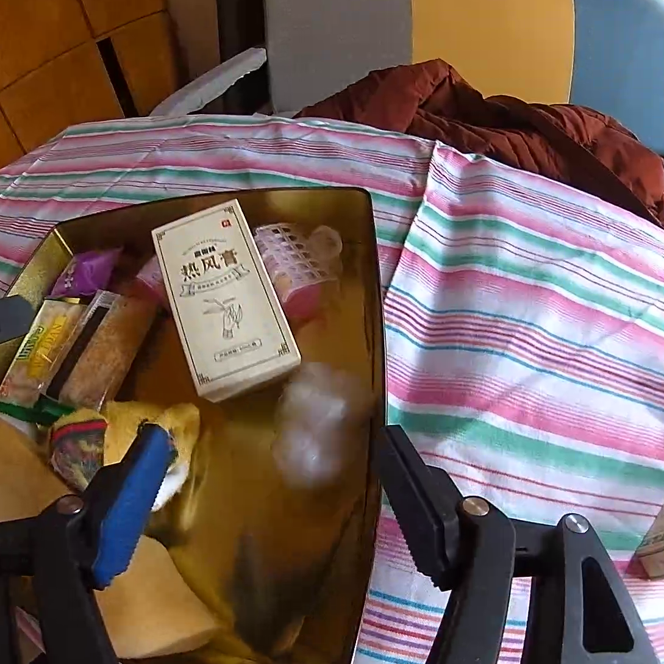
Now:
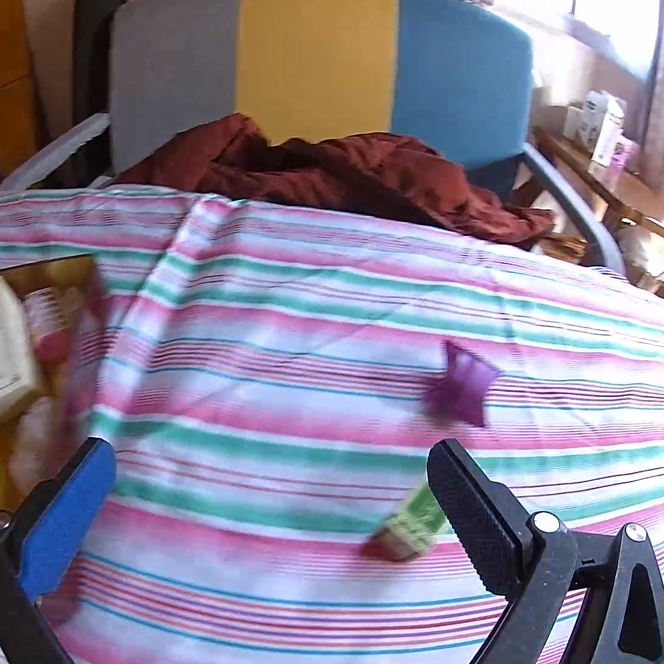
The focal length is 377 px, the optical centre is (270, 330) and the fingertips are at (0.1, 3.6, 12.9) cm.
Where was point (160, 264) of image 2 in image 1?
[417, 213]
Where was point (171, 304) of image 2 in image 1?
[438, 265]
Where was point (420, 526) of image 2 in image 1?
out of view
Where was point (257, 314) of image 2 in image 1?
[540, 293]
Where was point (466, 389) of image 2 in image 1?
out of view
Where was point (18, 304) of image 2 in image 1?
[254, 241]
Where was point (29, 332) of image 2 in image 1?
[271, 280]
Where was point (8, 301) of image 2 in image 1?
[250, 235]
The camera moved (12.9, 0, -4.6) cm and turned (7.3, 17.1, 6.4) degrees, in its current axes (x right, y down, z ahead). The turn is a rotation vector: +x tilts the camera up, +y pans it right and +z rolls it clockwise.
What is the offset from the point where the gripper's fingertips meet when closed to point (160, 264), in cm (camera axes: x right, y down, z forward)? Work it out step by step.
Same point in image 1: (417, 213)
Lens distortion: too large to triangulate
Estimated depth ≈ 35.4 cm
Right of the camera ≈ -10.8 cm
Down from the camera ≈ -6.5 cm
Offset = (right, down, depth) − fingertips = (-10.8, -6.5, 35.4) − (0.1, 3.6, 12.9) = (-10.9, -10.1, 22.5) cm
Would the fingertips close on that exact spot? no
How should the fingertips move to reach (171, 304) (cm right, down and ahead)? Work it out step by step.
Same point in image 1: (438, 265)
Lens distortion: too large to triangulate
Estimated depth ≈ 33.6 cm
Right of the camera ≈ -9.1 cm
Down from the camera ≈ -2.4 cm
Offset = (right, down, depth) − fingertips = (-9.1, -2.4, 33.6) − (0.1, 3.6, 12.9) = (-9.2, -6.0, 20.7) cm
Would the fingertips close on that exact spot? no
